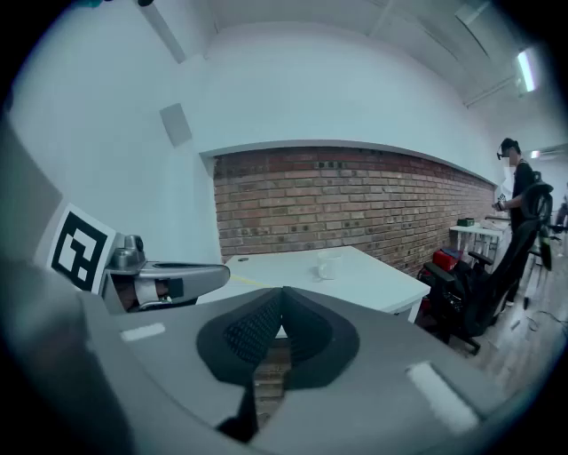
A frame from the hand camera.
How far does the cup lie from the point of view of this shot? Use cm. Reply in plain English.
Maybe 46.3 centimetres.
